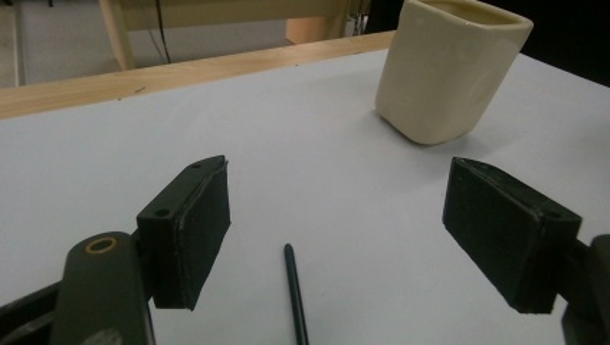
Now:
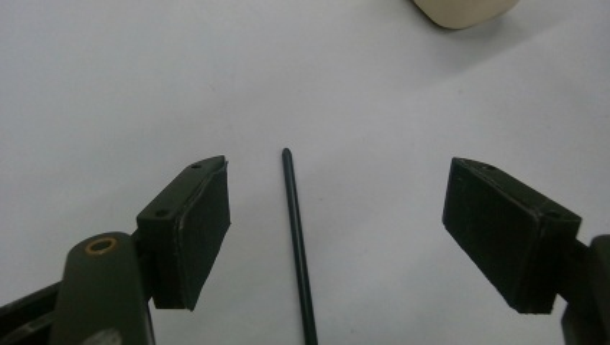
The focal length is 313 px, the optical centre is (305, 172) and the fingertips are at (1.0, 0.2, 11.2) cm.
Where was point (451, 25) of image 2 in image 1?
[425, 140]
